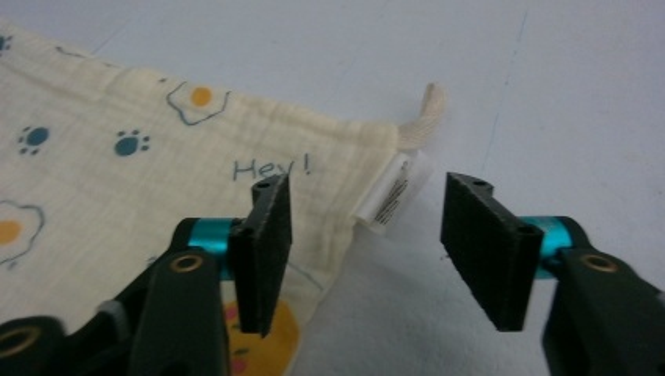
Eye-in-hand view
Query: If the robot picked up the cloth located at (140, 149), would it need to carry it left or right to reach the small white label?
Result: right
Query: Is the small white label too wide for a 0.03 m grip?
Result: no
